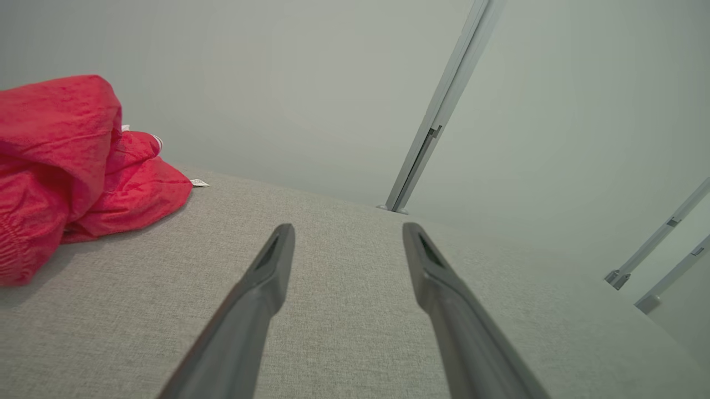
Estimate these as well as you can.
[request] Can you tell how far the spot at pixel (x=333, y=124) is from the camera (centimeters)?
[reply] 67.3 cm
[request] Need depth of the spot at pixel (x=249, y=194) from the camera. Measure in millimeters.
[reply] 392 mm
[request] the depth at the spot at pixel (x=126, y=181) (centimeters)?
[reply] 25.5 cm
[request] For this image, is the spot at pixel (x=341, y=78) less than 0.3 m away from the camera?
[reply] No
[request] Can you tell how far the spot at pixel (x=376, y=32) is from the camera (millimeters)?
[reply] 582 mm
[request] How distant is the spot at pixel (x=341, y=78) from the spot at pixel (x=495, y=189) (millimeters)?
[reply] 553 mm
